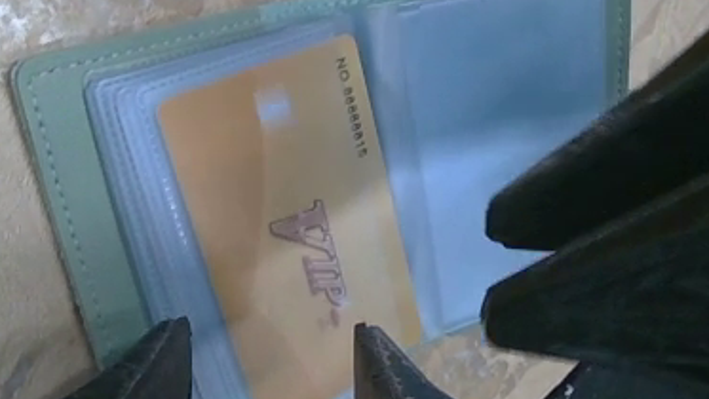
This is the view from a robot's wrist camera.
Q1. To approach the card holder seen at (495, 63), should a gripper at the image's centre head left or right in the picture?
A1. right

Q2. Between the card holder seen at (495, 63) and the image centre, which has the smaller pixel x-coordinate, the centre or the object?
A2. the centre

